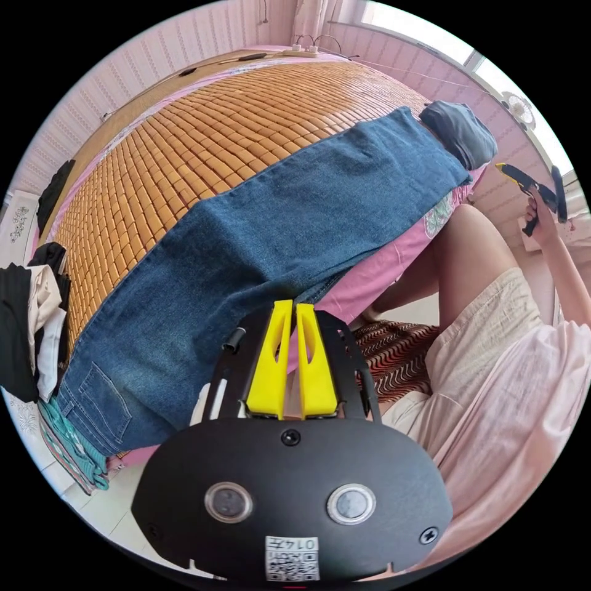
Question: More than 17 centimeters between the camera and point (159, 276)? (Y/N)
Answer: Y.

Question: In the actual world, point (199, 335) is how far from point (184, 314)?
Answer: 4.3 centimeters.

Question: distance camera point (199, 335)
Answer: 23.0 centimeters.

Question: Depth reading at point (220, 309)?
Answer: 23.5 centimeters.

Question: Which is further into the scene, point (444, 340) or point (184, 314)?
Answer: Point (444, 340).

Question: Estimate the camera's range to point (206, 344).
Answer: 22.7 centimeters.

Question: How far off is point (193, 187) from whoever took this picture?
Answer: 27.0 centimeters.

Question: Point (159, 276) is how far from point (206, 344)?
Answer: 14.4 centimeters.

